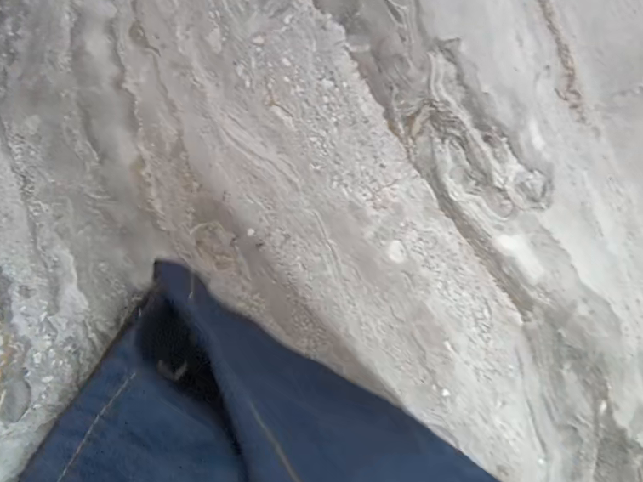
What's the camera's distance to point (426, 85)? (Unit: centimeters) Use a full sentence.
Along the camera's viewing axis, point (426, 85) is 30.5 cm out.
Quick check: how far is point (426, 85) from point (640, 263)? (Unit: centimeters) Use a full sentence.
A straight line from point (426, 85) to point (640, 263) would be 17.6 cm long.
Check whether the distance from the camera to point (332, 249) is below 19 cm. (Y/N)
N
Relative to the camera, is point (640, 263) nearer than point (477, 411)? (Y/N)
N
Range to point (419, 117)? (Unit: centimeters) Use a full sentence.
The depth of point (419, 117) is 30.1 cm.
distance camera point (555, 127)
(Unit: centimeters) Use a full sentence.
Point (555, 127) lies at roughly 34.7 cm from the camera.
